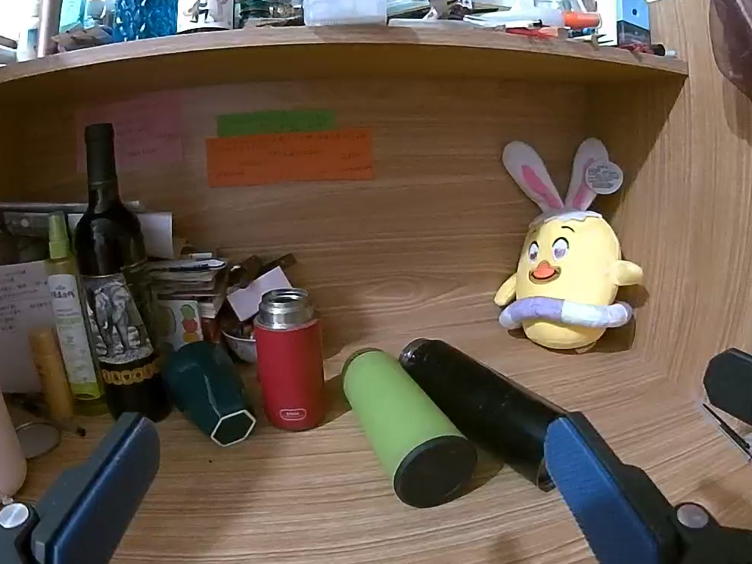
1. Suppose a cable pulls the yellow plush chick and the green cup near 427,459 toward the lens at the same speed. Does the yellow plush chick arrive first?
No.
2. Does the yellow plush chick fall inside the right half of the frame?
Yes.
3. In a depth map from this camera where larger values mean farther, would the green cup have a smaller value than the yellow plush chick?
Yes.
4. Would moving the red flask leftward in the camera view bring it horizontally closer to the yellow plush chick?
No.
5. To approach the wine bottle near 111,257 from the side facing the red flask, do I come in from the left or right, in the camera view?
Right.
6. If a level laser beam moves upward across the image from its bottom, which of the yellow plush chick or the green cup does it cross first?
The green cup.
